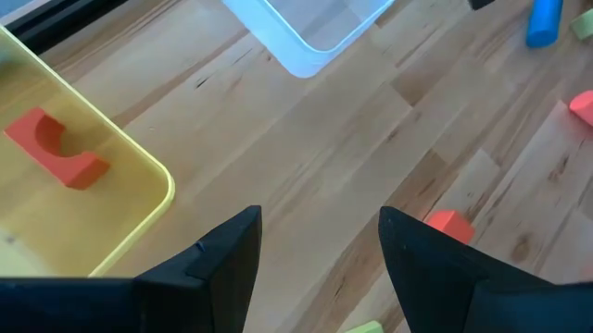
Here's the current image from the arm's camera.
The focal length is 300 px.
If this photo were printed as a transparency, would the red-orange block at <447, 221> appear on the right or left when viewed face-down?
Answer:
Left
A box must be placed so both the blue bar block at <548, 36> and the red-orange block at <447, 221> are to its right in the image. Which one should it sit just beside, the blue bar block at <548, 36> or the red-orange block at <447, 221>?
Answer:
The red-orange block
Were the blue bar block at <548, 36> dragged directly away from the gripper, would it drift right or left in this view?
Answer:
Right
